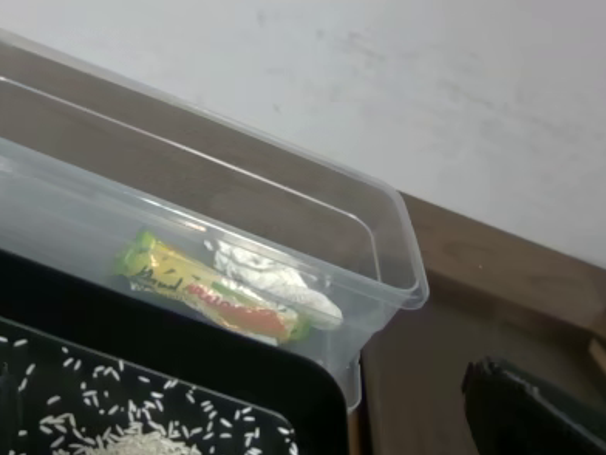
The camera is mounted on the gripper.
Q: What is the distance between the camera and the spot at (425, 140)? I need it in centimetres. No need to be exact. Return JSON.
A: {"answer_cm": 61}
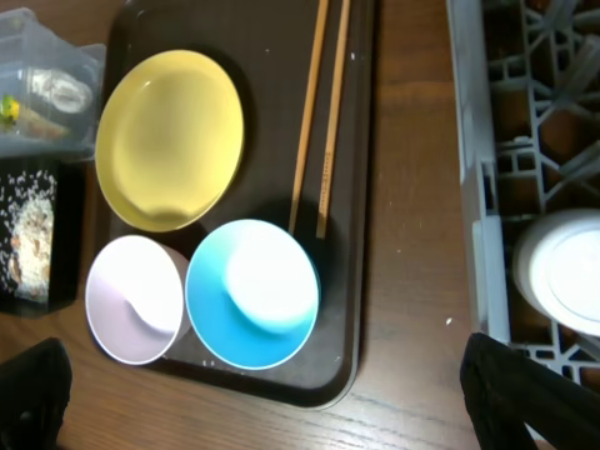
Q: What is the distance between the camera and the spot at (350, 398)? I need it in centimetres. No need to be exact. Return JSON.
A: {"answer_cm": 34}
